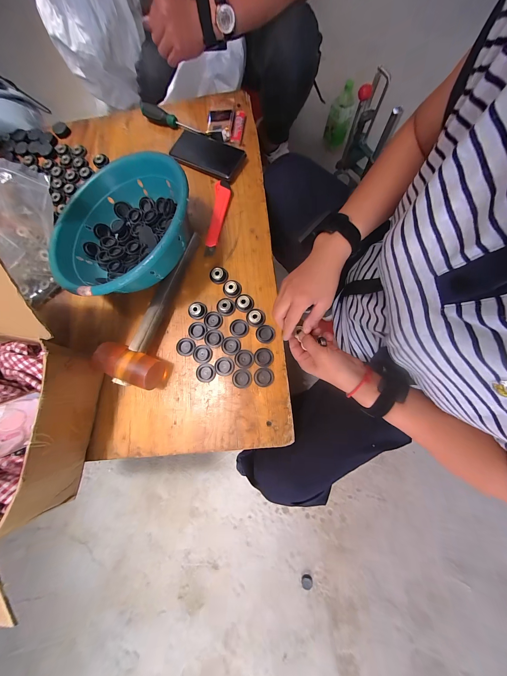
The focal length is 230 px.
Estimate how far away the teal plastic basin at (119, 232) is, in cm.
40.3
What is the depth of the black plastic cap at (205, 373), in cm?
41.0
